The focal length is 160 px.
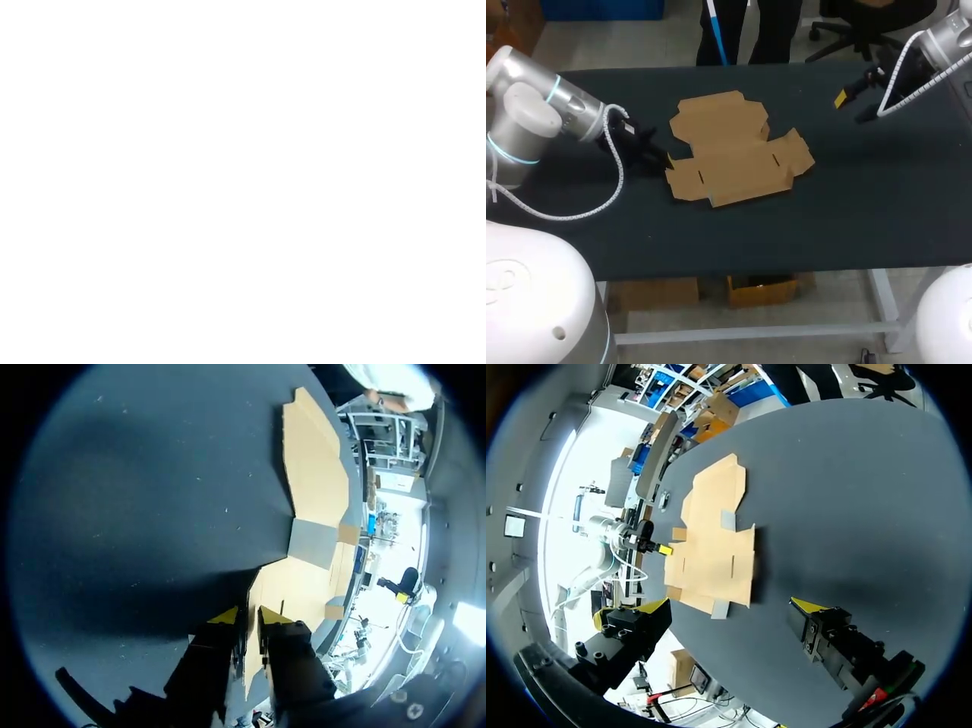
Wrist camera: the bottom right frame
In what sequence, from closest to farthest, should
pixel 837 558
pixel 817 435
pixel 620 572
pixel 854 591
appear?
1. pixel 854 591
2. pixel 837 558
3. pixel 817 435
4. pixel 620 572

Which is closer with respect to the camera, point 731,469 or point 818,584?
point 818,584

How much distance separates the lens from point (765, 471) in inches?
11.55

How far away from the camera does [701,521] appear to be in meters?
0.409

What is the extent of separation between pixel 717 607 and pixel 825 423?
434 millimetres

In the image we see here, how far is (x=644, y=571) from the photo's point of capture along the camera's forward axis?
0.741 meters

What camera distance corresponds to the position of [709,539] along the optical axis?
0.371m

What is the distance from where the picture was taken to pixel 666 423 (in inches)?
60.69

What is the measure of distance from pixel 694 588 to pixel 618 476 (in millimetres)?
3214

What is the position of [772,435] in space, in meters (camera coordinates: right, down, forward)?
(0.095, -0.252, 0.290)

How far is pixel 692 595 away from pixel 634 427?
3.883 metres

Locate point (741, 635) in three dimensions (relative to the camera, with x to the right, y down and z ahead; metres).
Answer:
(0.021, 0.170, 0.271)

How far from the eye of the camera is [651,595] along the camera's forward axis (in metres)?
0.627

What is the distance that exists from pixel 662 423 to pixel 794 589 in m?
2.505

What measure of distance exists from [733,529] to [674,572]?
248mm

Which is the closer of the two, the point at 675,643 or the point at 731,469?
the point at 731,469

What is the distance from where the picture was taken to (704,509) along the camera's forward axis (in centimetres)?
41.0

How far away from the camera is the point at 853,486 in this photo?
17.1cm

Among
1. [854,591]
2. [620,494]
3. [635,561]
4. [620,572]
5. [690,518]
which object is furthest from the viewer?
[620,494]

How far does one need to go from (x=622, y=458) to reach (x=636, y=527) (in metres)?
2.222

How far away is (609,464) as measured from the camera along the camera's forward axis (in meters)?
2.257

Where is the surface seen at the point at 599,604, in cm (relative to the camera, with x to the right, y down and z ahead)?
(-267.4, 119.9, 227.7)

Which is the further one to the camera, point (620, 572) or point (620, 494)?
point (620, 494)
